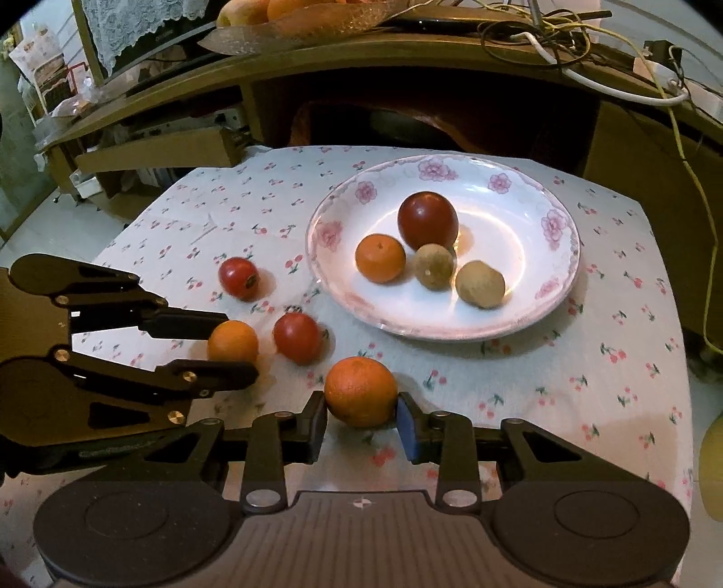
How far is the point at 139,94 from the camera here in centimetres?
41.9

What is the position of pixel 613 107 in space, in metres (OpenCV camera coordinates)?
(0.231, -0.195, 0.198)

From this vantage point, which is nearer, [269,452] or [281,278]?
[269,452]

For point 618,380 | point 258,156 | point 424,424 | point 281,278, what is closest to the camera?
point 424,424

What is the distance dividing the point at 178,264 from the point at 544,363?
0.301m

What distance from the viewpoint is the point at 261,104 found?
13.91 inches

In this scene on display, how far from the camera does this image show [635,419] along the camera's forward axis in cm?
13.6

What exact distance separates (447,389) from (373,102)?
0.352m

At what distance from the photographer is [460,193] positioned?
0.831ft

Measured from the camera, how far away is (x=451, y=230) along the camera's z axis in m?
0.202

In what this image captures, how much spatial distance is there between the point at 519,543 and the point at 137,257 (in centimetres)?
37.8

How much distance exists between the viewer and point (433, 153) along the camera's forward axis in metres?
0.316

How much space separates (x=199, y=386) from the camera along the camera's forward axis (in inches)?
5.60

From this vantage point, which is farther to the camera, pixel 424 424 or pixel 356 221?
pixel 356 221

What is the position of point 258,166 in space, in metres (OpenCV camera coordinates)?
(-0.128, -0.184, 0.362)

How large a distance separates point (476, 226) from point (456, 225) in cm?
3.8

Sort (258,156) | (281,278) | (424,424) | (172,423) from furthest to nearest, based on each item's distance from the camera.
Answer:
1. (258,156)
2. (281,278)
3. (172,423)
4. (424,424)

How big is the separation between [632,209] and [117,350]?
1.594ft

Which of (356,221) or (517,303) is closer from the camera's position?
(517,303)

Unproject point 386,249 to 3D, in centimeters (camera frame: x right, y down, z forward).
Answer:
(1.3, -4.2, 19.9)

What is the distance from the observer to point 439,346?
18.8 centimetres

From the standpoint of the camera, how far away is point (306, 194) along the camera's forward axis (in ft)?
1.005

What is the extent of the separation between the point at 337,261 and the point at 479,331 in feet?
0.347
